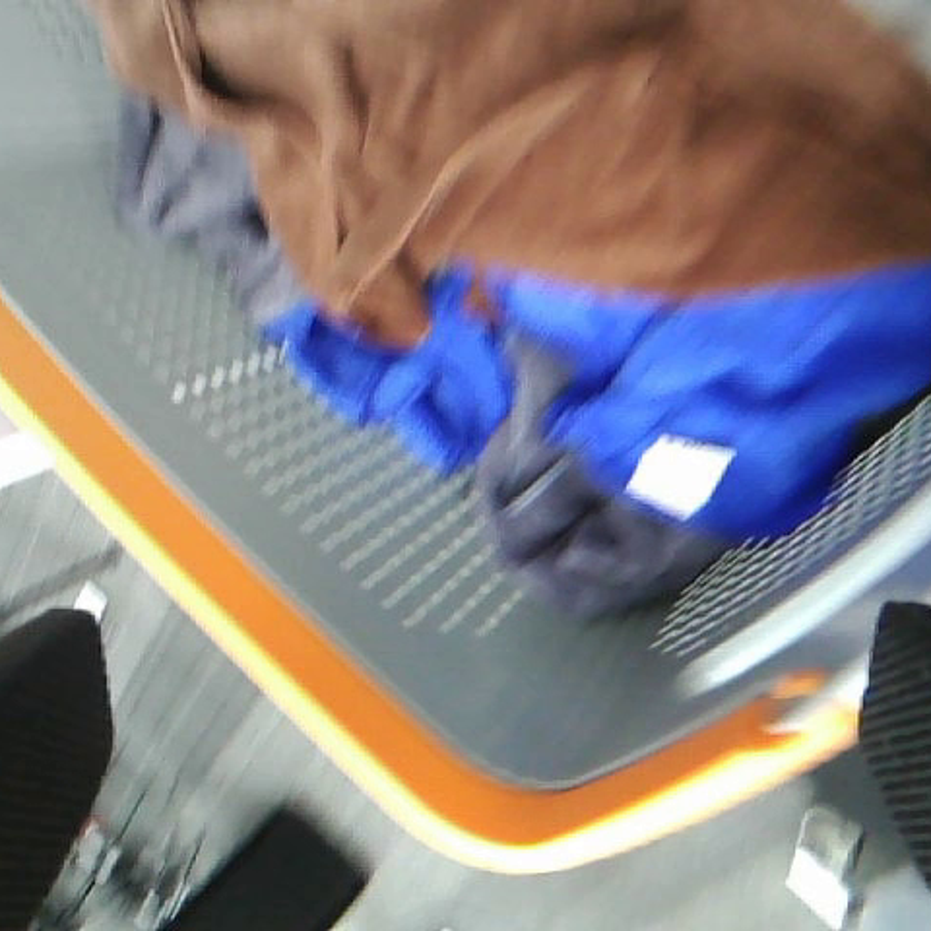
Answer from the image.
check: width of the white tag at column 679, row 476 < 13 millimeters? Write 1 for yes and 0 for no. 0
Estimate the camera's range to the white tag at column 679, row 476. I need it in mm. 348 millimeters.
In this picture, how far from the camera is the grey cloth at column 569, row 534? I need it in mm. 390 millimeters.
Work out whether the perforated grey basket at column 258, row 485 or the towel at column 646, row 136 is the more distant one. The perforated grey basket.
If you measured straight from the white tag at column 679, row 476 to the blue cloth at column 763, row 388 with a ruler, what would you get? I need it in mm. 45 millimeters.
